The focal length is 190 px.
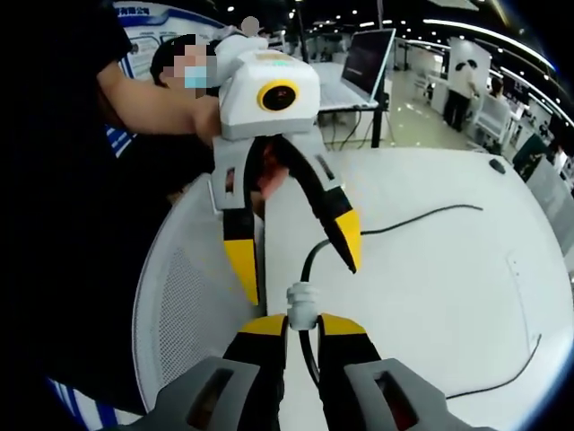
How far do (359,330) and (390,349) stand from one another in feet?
0.74

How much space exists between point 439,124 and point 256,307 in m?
3.65

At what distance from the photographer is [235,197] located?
13.0 centimetres

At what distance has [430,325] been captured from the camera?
0.22m

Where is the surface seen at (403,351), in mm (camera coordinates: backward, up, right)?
(-209, -198, 166)

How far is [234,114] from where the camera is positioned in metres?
0.11

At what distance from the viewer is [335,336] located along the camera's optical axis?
0.256 ft

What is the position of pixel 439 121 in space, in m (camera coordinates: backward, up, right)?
(-2.272, 1.801, 2.552)

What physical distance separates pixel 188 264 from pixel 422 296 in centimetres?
37.8

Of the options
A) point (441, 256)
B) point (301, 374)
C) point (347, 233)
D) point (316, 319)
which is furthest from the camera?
point (441, 256)

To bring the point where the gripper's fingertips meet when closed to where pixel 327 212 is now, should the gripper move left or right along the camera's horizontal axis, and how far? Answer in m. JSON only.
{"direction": "right", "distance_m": 0.020}

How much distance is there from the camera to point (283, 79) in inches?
3.67

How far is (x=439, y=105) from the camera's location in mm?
2312

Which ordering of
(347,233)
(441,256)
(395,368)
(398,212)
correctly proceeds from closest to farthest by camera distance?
(395,368) < (347,233) < (441,256) < (398,212)

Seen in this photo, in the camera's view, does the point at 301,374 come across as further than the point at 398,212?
No

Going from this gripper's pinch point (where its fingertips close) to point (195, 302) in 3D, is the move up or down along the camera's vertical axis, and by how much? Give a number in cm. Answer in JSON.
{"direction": "down", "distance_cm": 5.0}

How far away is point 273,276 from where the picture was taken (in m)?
0.32

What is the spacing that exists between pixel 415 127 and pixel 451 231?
2.72 meters

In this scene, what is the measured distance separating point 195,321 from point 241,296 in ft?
0.31

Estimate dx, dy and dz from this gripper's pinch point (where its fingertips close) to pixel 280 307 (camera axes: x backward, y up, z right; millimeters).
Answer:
(-158, -74, -29)

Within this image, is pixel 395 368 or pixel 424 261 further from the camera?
pixel 424 261

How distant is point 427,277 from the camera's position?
274 millimetres

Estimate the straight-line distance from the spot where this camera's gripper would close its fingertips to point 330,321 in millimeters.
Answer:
34

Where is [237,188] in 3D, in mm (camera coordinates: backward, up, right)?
(-131, 25, -42)

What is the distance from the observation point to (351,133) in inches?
78.40

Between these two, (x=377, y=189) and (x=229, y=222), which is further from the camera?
(x=377, y=189)

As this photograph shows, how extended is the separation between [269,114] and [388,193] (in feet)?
1.22
